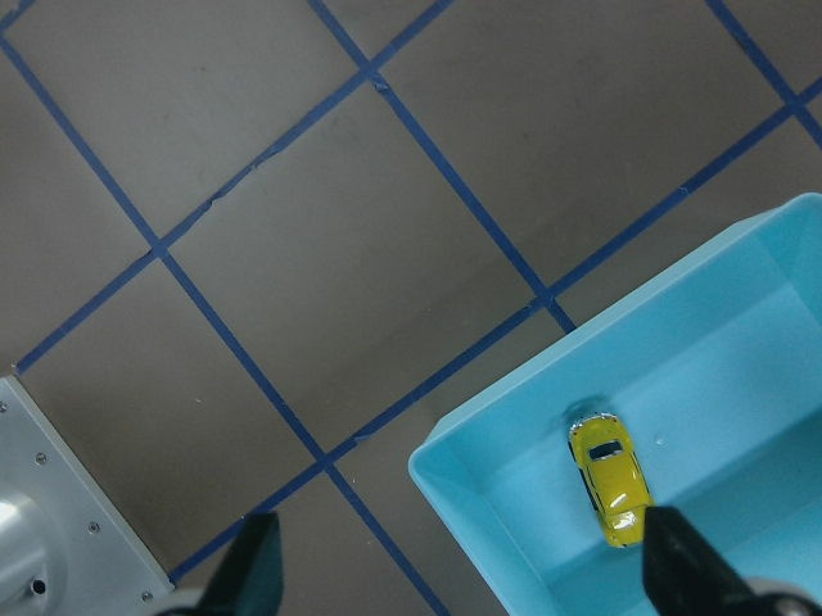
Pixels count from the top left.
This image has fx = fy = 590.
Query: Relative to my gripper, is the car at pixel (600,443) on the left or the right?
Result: Looks like right.
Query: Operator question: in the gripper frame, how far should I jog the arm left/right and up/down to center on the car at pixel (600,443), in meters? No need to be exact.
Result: Go 0.13 m to the right and 0.08 m down.
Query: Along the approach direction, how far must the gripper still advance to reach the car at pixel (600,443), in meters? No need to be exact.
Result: Roughly 0.30 m.
